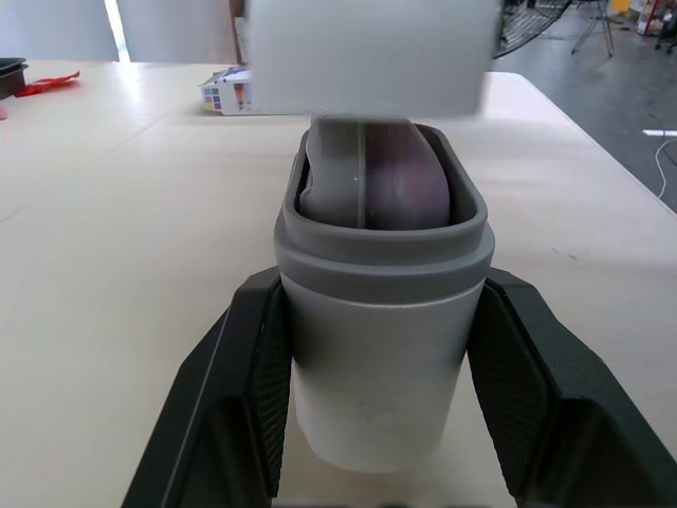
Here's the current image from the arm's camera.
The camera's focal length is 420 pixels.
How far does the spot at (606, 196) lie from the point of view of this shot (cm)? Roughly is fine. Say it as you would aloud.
twenty-four centimetres

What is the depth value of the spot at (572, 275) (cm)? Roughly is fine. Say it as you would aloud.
eighteen centimetres

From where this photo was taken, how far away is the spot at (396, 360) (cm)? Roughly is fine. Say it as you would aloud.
eight centimetres

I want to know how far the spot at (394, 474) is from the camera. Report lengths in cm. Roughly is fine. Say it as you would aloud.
nine centimetres

